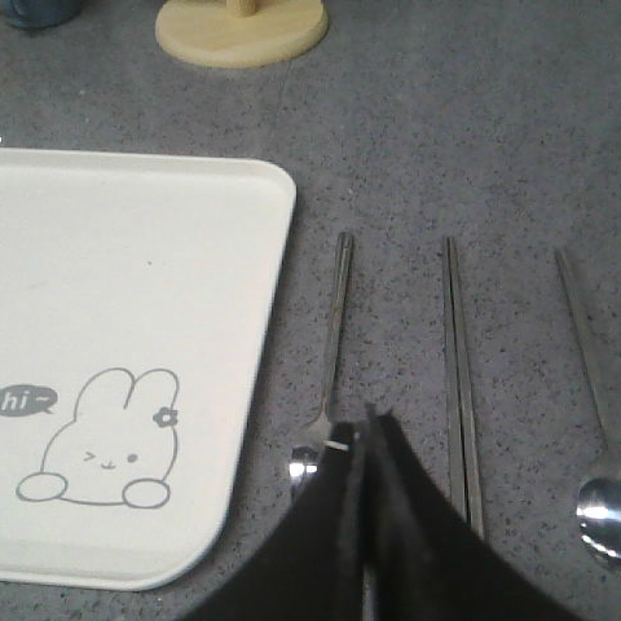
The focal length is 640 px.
The left/right gap between the gripper fingers and the silver fork at (312, 439) measures 24 mm to the left.
From the hand camera's perspective, the spoon at (620, 507) is offset from the gripper centerline by 111 mm down.
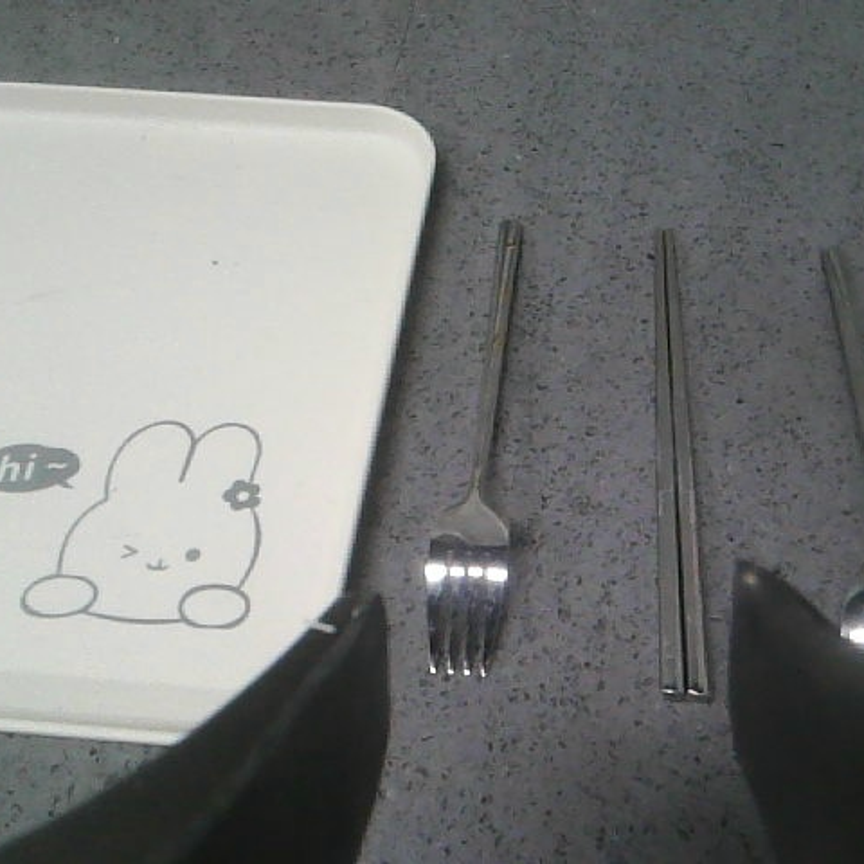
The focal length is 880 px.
The left/right gap between the gripper fingers and the silver fork at (467, 567) measures 29 mm to the left.
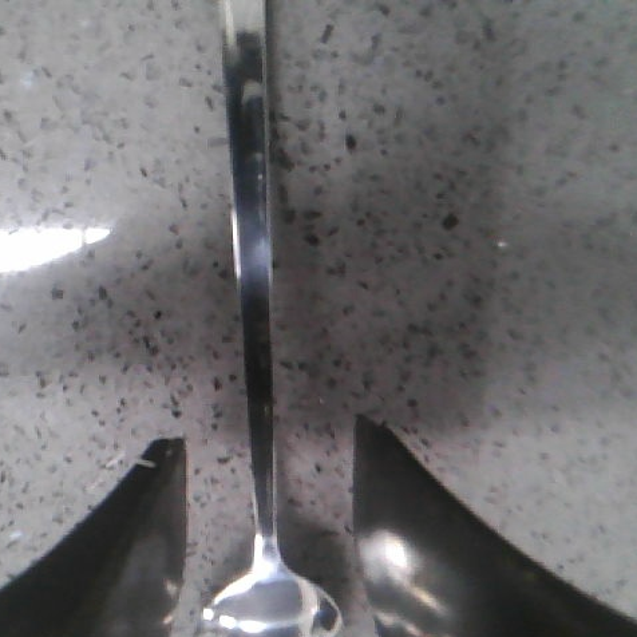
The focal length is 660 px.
The left/right gap between the gripper fingers and the spoon at (270, 605) measures 1 mm to the left.
